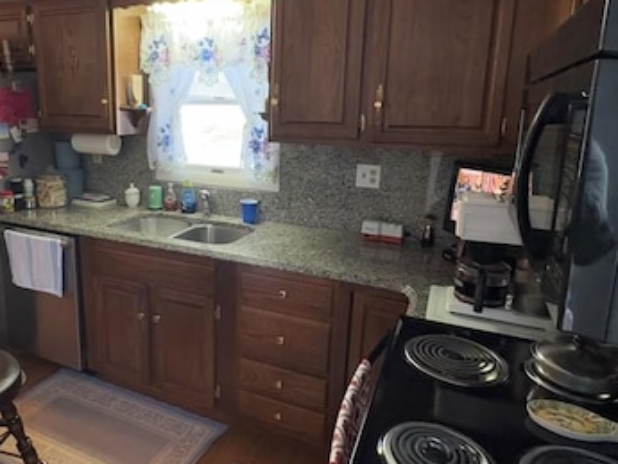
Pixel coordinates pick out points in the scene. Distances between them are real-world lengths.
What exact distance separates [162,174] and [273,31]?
1161mm

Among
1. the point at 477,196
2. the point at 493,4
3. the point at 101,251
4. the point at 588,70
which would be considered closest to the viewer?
the point at 588,70

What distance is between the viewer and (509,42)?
1.79 m

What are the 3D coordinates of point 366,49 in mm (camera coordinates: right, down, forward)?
(218, -755, 1924)

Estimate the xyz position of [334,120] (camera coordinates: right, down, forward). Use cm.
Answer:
(9, -48, 202)

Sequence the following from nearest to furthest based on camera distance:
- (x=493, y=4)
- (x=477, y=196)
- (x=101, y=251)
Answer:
(x=477, y=196), (x=493, y=4), (x=101, y=251)

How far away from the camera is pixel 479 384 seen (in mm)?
1140

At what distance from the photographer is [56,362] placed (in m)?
2.60

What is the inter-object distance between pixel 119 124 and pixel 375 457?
219 centimetres

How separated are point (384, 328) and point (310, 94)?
1018 mm

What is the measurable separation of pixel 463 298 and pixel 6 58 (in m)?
2.73

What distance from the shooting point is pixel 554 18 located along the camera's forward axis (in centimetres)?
169

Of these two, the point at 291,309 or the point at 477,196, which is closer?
the point at 477,196

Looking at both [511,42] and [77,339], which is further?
[77,339]

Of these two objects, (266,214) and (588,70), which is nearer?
(588,70)

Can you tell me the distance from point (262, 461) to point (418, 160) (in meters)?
1.52

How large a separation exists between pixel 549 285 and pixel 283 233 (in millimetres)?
1565

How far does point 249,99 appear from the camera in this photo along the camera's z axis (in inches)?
95.9

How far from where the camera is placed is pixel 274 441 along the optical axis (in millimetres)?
2245

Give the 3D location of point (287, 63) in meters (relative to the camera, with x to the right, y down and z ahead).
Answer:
(-0.11, -0.75, 2.02)

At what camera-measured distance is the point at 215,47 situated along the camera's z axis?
2412 mm

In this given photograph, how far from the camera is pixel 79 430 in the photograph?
84.3 inches

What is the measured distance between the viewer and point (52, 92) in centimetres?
247
